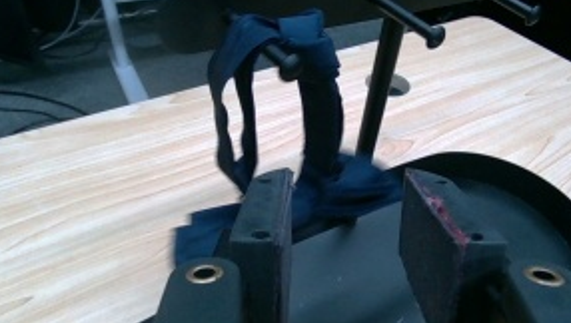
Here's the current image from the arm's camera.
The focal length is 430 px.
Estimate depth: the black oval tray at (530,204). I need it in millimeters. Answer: The black oval tray at (530,204) sits about 344 millimeters away.
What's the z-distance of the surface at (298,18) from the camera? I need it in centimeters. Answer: Depth: 14.1 centimeters.
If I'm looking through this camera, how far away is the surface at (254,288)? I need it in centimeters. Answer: It's about 7.4 centimeters away.
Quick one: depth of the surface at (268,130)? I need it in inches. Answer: That's 16.1 inches.
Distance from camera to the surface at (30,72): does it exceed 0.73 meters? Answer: Yes
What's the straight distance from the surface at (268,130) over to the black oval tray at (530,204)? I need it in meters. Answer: I get 0.235 meters.
